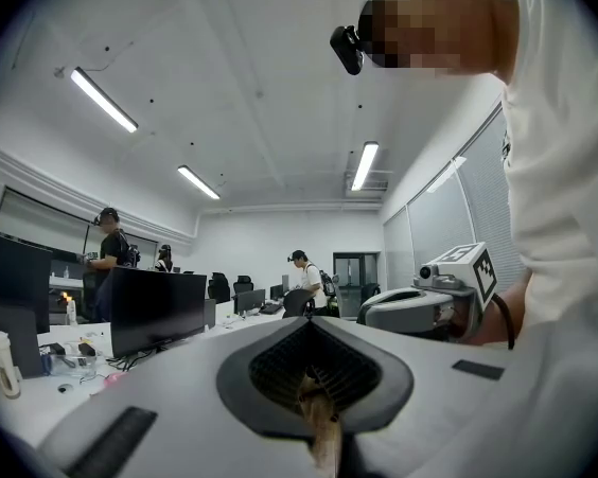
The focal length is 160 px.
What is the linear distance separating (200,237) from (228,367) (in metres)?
5.147

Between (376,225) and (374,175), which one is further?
(376,225)

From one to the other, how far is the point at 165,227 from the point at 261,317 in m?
3.247

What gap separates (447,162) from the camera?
1276mm

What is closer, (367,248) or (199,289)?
(199,289)

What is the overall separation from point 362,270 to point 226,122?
432.4 cm

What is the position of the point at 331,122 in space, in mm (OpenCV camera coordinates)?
(532, -1995, 2325)

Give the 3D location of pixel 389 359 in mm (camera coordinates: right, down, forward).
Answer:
(37, 51, 52)

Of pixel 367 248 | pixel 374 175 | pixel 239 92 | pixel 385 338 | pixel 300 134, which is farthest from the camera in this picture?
pixel 367 248

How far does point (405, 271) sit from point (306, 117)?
313.2 cm

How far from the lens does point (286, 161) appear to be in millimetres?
3308

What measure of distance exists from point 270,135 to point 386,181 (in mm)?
2583

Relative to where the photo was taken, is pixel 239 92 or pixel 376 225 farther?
pixel 376 225

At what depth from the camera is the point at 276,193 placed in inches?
167.62

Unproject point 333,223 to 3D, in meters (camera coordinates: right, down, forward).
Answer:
(0.856, -0.396, 3.902)

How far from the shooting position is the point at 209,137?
96.95 inches

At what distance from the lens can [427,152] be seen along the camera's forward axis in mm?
1614

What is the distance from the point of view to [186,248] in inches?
169.84

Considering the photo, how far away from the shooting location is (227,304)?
6.889ft

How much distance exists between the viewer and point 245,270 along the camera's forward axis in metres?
3.940

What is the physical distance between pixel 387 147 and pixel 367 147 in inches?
58.17

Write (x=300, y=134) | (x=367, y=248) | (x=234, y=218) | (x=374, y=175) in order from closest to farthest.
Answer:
(x=300, y=134)
(x=374, y=175)
(x=367, y=248)
(x=234, y=218)

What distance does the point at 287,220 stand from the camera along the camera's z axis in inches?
160.20
